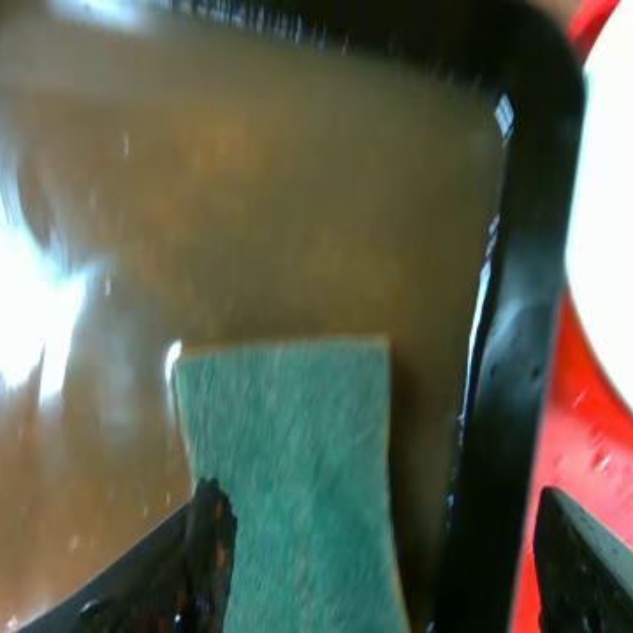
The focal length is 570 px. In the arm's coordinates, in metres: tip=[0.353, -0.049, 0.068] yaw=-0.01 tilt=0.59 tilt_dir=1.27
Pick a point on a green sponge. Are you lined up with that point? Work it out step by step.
Green sponge: at (283, 403)
Where the gripper would land: (338, 464)
Error right in the picture ~ -0.015 m
Error up in the picture ~ 0.017 m
Picture right, in the arm's axes = (cos(yaw), sin(yaw)) = (cos(-0.01), sin(-0.01)) = (1.000, -0.010)
Picture up, in the arm's axes = (-sin(yaw), cos(yaw)) = (0.010, 1.000)
Move = error right * picture right + error up * picture up = -0.015 * (1.000, -0.010) + 0.017 * (0.010, 1.000) = (-0.015, 0.017) m
Target = tip + move = (0.353, -0.049) + (-0.015, 0.017) = (0.338, -0.032) m
Length of the move = sqrt((-0.015)**2 + 0.017**2) = 0.023 m
Lined up (within 0.02 m)? 0.023 >= 0.02, so no
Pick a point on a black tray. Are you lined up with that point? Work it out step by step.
Black tray: at (486, 43)
Where the gripper would land: (338, 464)
Error right in the picture ~ 0.039 m
Error up in the picture ~ 0.120 m
Picture right, in the arm's axes = (cos(yaw), sin(yaw)) = (cos(-0.01), sin(-0.01)) = (1.000, -0.010)
Picture up, in the arm's axes = (-sin(yaw), cos(yaw)) = (0.010, 1.000)
Move = error right * picture right + error up * picture up = 0.039 * (1.000, -0.010) + 0.120 * (0.010, 1.000) = (0.040, 0.120) m
Target = tip + move = (0.353, -0.049) + (0.040, 0.120) = (0.393, 0.071) m
Length of the move = sqrt(0.040**2 + 0.120**2) = 0.126 m
Lined up (within 0.02 m)? 0.126 >= 0.02, so no
